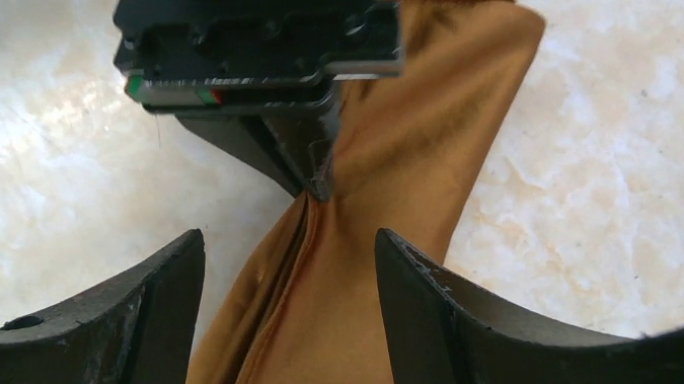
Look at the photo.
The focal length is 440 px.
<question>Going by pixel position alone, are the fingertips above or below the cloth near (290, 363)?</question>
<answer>In the photo, the fingertips are above the cloth near (290, 363).</answer>
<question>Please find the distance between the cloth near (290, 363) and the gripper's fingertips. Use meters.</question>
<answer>The cloth near (290, 363) is 0.070 meters away.</answer>
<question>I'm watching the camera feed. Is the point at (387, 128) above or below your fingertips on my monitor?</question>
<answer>In the shot, the point at (387, 128) is above the fingertips.</answer>
